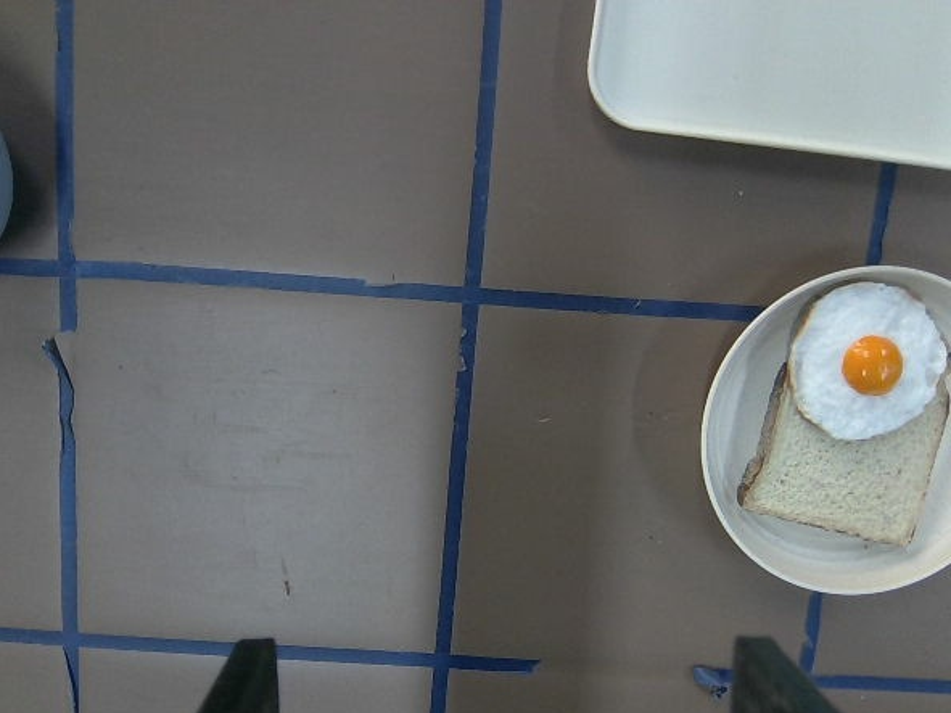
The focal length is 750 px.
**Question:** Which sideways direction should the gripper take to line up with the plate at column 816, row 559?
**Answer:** right

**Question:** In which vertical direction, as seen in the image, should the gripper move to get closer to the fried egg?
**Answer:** up

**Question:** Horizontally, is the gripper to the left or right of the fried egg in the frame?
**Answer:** left

